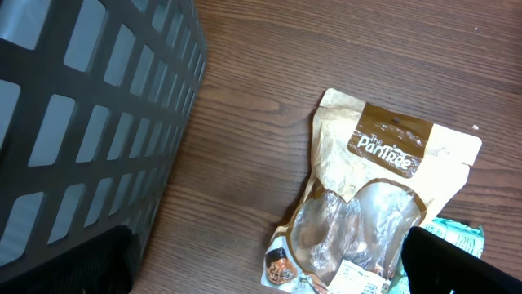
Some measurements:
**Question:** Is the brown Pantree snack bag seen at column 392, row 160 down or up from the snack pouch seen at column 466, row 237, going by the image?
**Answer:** up

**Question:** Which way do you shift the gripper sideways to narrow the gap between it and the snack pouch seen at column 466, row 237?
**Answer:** right

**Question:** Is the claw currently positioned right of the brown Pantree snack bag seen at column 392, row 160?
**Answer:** Nope

